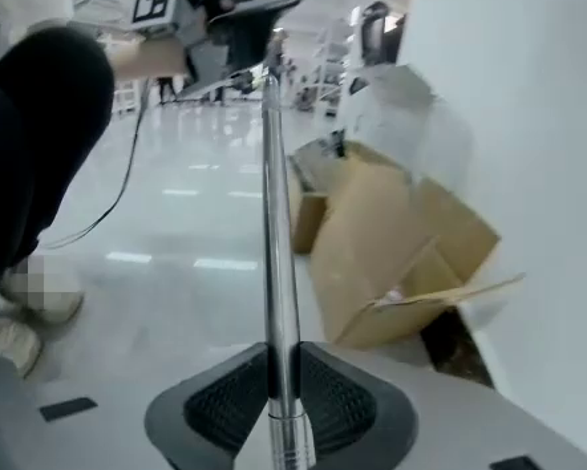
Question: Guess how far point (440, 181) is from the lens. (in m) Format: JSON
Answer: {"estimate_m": 0.302}

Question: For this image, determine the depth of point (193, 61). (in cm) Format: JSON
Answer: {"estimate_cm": 16.7}

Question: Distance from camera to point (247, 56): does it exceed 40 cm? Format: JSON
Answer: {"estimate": false}

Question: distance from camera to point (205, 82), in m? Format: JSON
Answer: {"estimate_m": 0.186}

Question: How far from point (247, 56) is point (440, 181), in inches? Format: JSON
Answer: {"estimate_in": 13.9}

